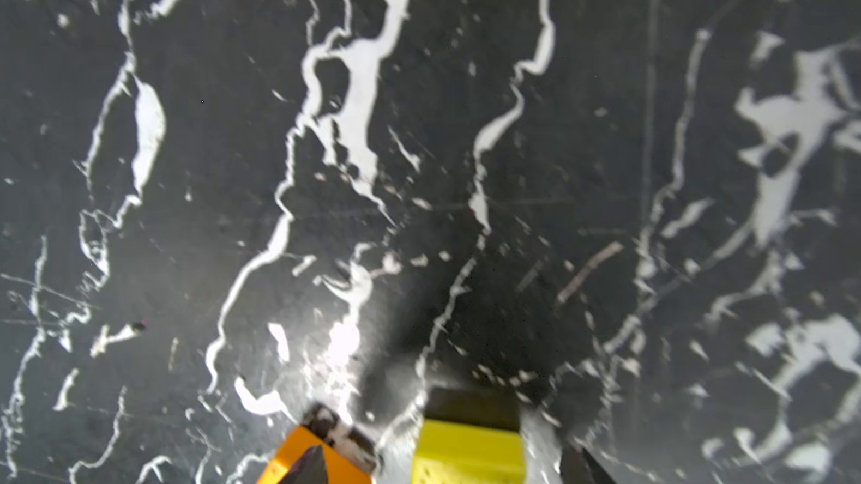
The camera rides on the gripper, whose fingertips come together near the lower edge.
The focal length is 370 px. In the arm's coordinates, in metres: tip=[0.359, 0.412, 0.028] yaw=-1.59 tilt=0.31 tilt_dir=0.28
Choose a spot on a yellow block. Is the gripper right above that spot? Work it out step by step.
Yellow block: pixel (468, 471)
Spot straight below the gripper: (449, 465)
Gap right in the picture ≈ 0.005 m
Gap up in the picture ≈ 0.003 m
Picture right, in the arm's axes = (cos(yaw), sin(yaw)) = (cos(-1.59), sin(-1.59)) = (-0.019, -1.000)
Picture up, in the arm's axes = (-sin(yaw), cos(yaw)) = (1.000, -0.019)
Move = gap right × picture right + gap up × picture up = 0.005 × (-0.019, -1.000) + 0.003 × (1.000, -0.019) = (0.003, -0.005) m
Target = tip + move = (0.359, 0.412) + (0.003, -0.005) = (0.362, 0.407) m
Length of the move = √(0.003² + (-0.005)²) = 0.006 m
Lined up (within 0.02 m)? 0.006 < 0.02, so yes
